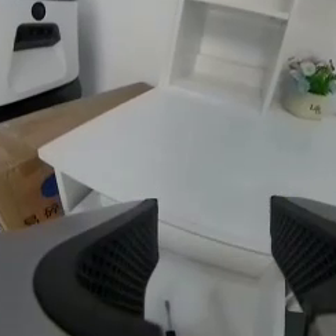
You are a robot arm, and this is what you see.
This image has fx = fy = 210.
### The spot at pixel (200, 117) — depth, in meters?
0.420 meters

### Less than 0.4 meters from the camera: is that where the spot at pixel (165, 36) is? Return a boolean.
false

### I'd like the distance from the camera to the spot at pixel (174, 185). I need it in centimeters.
27.3 centimeters

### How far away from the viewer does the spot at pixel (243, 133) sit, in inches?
15.3 inches

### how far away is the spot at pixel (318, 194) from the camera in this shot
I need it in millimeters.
269 millimeters

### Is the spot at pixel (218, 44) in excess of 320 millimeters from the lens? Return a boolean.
true

